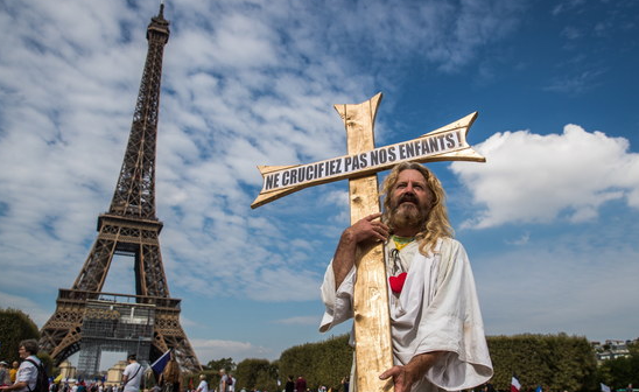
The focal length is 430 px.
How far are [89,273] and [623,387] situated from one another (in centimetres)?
6643

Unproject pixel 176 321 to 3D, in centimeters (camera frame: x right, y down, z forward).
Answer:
(-1158, 1020, 3528)

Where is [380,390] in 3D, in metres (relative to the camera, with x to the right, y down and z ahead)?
(0.25, 0.79, 1.75)

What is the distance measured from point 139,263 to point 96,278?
3.38 m

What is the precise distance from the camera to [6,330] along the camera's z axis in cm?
2278

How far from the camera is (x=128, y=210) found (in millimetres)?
39114

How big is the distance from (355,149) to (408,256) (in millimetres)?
823

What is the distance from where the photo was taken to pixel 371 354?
1851 millimetres

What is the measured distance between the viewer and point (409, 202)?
2.18 meters

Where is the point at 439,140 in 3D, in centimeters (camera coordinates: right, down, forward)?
(69, -32, 246)

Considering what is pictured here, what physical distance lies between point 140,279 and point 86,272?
4168 mm

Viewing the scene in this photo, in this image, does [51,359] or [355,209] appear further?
[51,359]

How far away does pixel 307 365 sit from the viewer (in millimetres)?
34834

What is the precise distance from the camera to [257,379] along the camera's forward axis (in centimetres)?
4650

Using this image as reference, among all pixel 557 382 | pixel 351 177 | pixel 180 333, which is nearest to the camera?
pixel 351 177

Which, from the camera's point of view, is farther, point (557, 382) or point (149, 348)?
point (149, 348)

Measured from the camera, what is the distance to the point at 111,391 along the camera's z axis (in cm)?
2751

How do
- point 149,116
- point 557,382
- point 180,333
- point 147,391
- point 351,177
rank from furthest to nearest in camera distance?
point 149,116
point 180,333
point 557,382
point 147,391
point 351,177

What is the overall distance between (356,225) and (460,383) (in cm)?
85

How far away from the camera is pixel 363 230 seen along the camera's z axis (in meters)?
2.11

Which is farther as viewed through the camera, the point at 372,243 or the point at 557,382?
the point at 557,382

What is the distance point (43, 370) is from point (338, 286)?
15.9 feet

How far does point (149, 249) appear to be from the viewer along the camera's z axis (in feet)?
123
